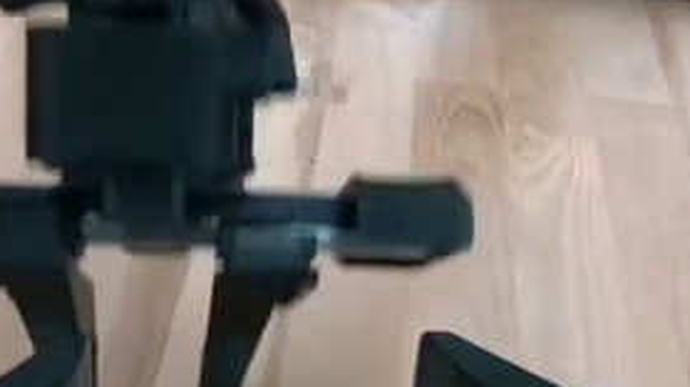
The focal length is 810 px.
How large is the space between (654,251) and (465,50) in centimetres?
16.3

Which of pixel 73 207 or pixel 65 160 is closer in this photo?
pixel 65 160

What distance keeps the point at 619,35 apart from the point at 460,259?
0.227 metres

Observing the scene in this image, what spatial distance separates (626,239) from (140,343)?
0.749ft

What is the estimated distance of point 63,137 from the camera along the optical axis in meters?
0.186

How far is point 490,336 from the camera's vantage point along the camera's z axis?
1.136 feet

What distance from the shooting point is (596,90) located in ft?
1.589

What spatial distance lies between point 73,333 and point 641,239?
0.279 metres

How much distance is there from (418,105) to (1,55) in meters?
0.234

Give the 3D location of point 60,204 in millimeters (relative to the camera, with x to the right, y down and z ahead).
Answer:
(-79, 3, 214)

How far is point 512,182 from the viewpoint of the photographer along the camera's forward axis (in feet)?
1.372

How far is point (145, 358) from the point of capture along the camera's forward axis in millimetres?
307

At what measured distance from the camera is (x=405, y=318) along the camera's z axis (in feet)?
1.130

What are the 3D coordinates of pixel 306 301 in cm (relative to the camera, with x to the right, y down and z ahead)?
(-1.7, 4.6, 34.3)

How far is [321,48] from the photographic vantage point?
480 millimetres

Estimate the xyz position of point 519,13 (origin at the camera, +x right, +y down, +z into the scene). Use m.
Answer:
(0.103, -0.110, 0.534)

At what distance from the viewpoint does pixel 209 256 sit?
351 millimetres

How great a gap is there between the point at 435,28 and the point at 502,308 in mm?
213

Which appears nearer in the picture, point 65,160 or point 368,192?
point 65,160

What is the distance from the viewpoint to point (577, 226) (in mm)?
402
